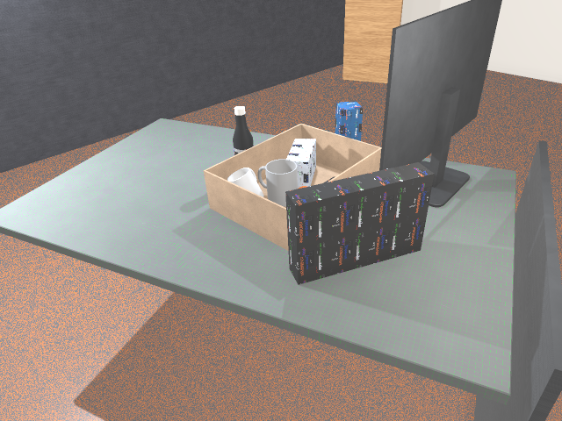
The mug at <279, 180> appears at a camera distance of 1.12 metres.
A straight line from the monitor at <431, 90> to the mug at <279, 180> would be 0.43 metres long.
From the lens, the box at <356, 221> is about 0.87 metres away.
